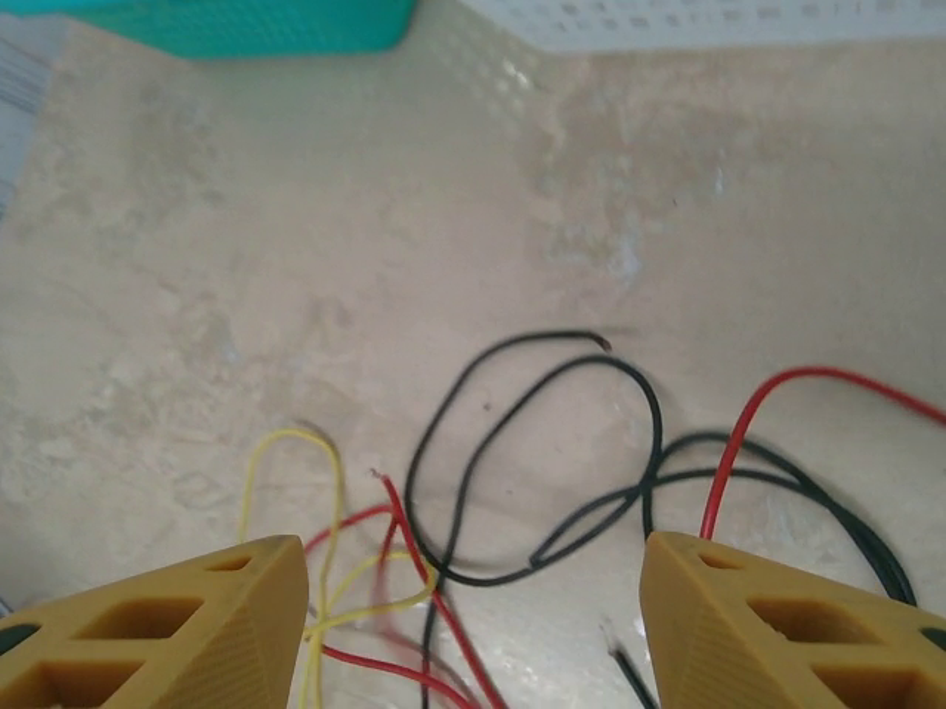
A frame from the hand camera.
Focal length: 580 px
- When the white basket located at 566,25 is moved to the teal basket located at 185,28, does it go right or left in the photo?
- left
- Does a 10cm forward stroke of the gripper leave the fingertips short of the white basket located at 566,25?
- yes
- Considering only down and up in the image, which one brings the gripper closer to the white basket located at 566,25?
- up
